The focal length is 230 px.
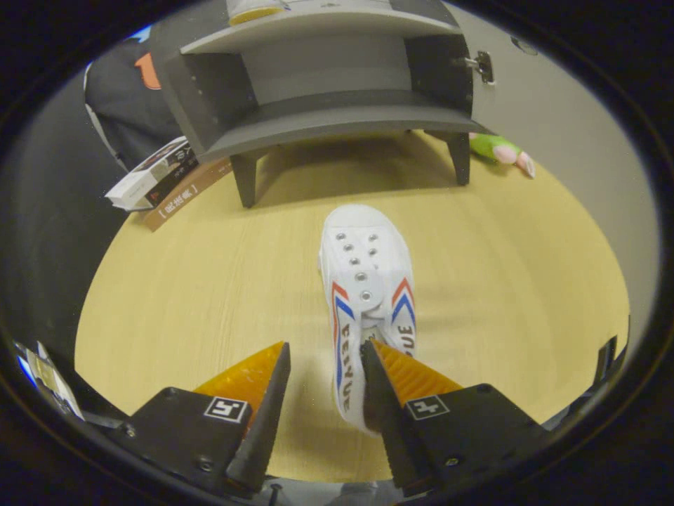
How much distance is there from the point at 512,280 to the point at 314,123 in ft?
1.021

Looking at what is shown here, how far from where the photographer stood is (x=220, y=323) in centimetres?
19.9

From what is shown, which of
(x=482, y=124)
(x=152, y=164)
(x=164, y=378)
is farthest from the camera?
(x=152, y=164)

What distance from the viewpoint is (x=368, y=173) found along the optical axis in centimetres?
35.6

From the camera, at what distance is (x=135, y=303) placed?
21.8 centimetres

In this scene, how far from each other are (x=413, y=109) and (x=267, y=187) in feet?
0.913

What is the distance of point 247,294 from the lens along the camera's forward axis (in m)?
0.222

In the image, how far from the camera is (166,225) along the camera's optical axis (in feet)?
1.116

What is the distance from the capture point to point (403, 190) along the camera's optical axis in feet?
1.048

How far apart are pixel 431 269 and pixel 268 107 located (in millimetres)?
426

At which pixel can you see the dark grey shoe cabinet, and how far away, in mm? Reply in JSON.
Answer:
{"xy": [321, 105], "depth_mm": 287}

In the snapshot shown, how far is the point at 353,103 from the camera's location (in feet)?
0.917

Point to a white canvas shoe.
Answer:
(366, 270)

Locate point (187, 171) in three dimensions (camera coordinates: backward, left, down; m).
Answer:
(-0.369, 0.309, -0.201)

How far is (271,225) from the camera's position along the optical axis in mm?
296

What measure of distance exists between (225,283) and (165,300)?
0.319ft

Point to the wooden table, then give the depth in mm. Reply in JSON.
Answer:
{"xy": [180, 295], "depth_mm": 226}

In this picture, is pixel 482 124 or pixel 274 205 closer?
pixel 482 124

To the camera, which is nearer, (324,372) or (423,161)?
(324,372)

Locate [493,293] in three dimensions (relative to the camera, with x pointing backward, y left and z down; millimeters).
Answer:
(-191, -165, 47)
